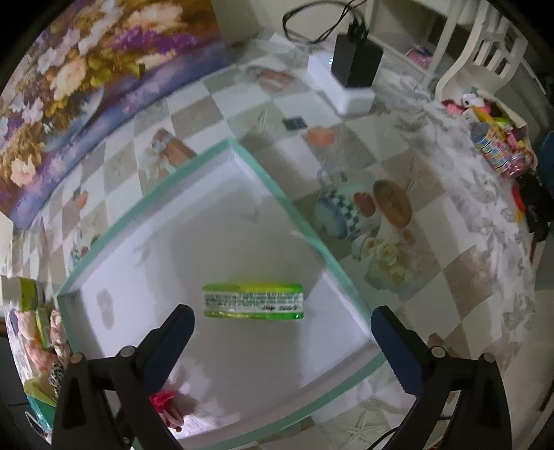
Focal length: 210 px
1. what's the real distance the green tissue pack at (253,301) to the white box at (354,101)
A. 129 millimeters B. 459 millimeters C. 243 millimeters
C.
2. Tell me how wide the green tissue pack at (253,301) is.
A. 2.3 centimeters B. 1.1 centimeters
A.
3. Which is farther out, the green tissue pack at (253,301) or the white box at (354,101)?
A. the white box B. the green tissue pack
A.
